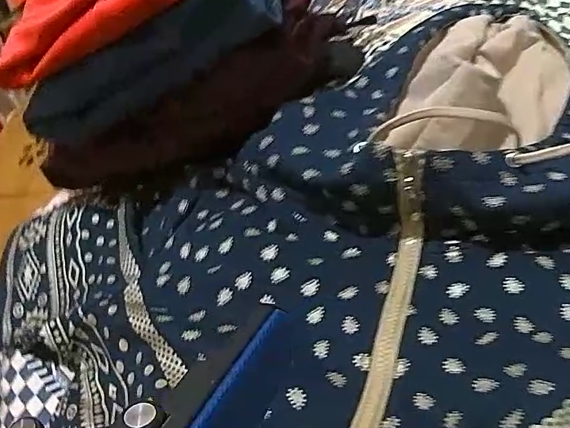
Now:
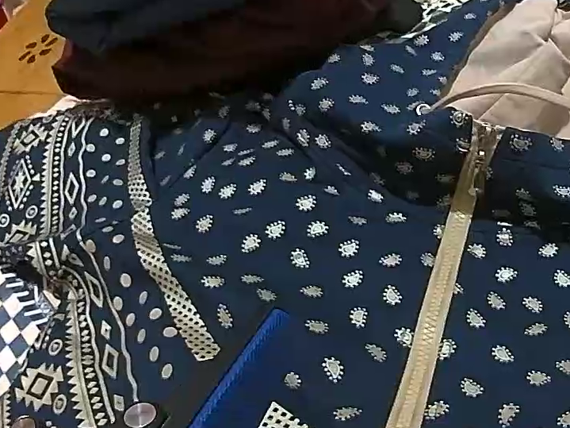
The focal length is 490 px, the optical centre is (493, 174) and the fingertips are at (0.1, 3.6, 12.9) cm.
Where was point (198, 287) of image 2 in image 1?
[181, 341]
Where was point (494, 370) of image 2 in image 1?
[444, 382]
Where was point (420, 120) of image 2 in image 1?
[352, 159]
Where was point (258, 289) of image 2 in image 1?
[232, 336]
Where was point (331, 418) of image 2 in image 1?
out of view
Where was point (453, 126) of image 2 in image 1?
[378, 160]
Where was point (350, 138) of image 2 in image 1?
[300, 187]
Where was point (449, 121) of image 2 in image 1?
[373, 156]
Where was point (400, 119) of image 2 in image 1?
[339, 161]
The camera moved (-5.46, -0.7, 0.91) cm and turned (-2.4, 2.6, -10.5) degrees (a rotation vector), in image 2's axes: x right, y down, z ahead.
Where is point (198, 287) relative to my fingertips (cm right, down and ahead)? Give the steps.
Match in image 1: (181, 341)
Lens distortion: too large to triangulate
Depth ≈ 22.7 cm
Right of the camera ≈ -16.0 cm
Down from the camera ≈ 6.1 cm
Offset = (right, down, depth) − fingertips = (-16.0, 6.1, 22.7) − (0.1, 3.6, 12.9) = (-16.1, 2.5, 9.8) cm
Would closing now pinch that exact spot? no
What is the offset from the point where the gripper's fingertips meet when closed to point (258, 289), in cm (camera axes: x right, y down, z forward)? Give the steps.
Match in image 1: (232, 336)
Lens distortion: too large to triangulate
Depth ≈ 23.6 cm
Right of the camera ≈ -12.6 cm
Down from the camera ≈ 6.1 cm
Offset = (right, down, depth) − fingertips = (-12.6, 6.1, 23.6) − (0.1, 3.6, 12.9) = (-12.7, 2.5, 10.7) cm
Would closing now pinch that exact spot? no
